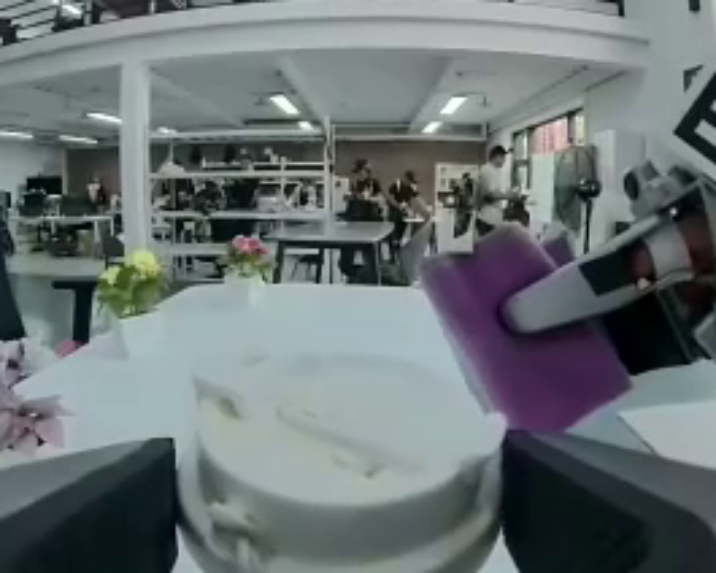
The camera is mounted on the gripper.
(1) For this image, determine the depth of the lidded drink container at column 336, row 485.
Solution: About 0.08 m
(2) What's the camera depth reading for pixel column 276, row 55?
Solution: About 3.79 m
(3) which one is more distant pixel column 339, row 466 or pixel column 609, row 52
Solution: Pixel column 609, row 52
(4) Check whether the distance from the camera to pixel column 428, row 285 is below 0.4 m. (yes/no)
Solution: Yes
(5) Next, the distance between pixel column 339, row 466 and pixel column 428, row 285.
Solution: About 0.17 m
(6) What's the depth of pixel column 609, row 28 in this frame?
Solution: About 3.29 m
